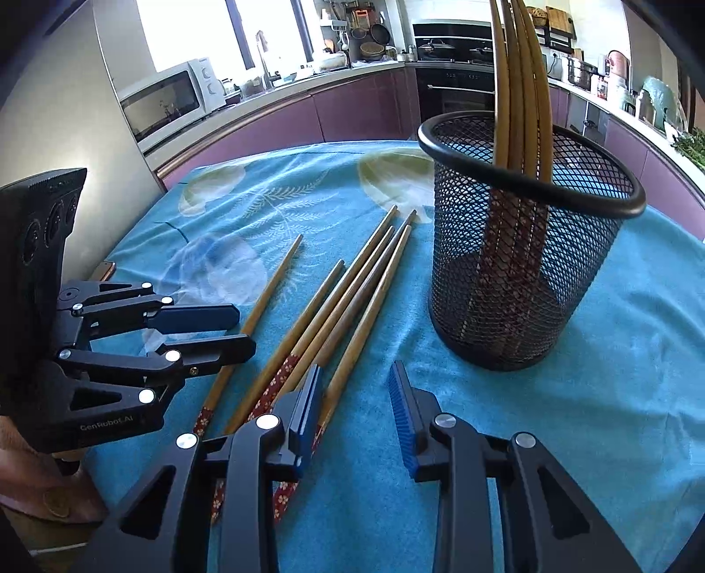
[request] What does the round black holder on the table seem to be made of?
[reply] Metal mesh
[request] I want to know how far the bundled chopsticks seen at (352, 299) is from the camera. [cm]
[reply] 15.3
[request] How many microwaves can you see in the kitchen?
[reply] One microwave
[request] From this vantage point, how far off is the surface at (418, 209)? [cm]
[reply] 20.0
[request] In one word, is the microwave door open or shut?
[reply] Shut
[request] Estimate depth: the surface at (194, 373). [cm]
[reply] 10.9
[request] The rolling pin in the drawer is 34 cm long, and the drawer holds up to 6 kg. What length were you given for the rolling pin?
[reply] 34 cm
